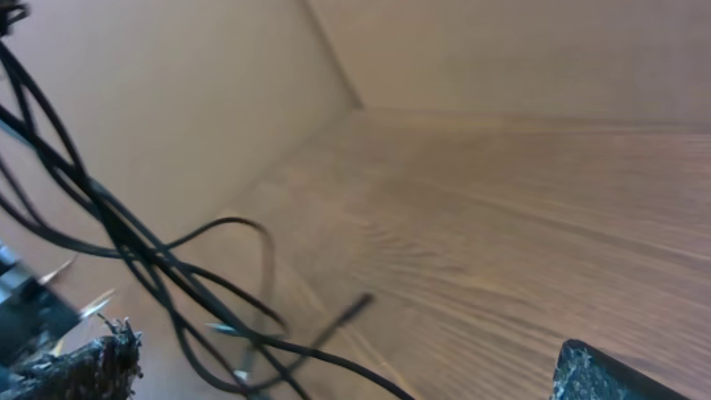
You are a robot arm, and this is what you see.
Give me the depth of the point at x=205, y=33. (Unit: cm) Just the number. 87.1
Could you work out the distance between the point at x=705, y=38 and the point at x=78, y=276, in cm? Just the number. 106.2
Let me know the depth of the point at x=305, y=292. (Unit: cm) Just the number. 54.3
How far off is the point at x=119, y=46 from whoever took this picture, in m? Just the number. 0.807
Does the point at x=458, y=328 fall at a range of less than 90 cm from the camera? Yes
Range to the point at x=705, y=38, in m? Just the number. 0.375
